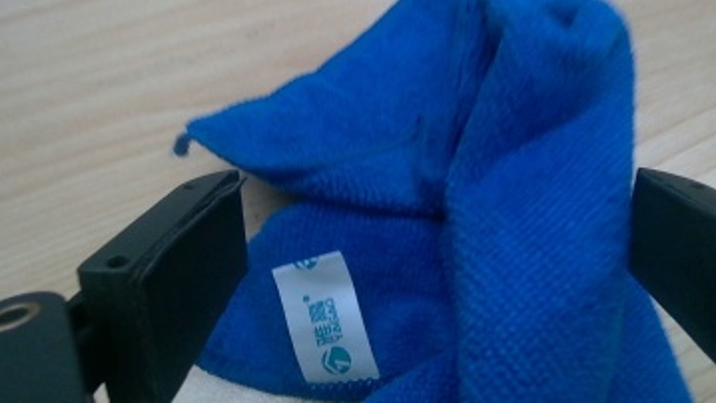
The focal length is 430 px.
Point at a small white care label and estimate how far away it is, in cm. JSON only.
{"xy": [314, 286], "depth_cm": 11.5}
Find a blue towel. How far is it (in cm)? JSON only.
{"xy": [499, 234], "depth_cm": 9.6}
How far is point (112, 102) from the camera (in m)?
0.19
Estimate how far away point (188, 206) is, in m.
0.07
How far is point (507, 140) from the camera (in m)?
0.11
